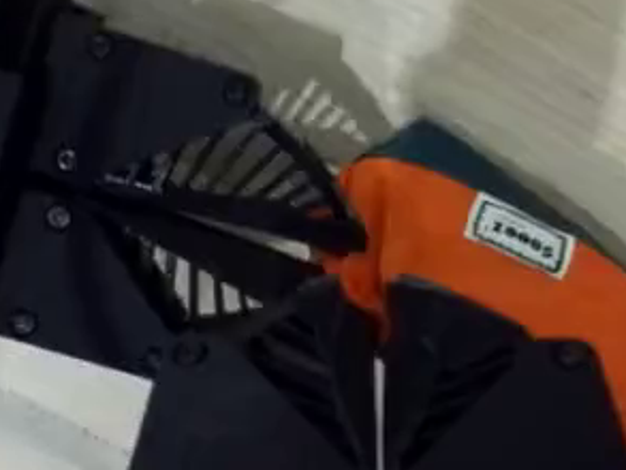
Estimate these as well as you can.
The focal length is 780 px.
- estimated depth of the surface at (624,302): 25.6 cm
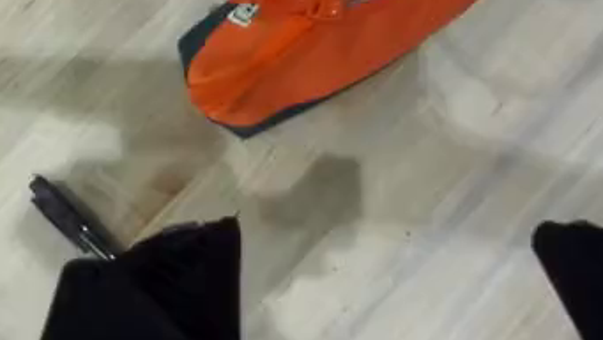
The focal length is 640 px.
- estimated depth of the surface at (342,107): 44.2 cm
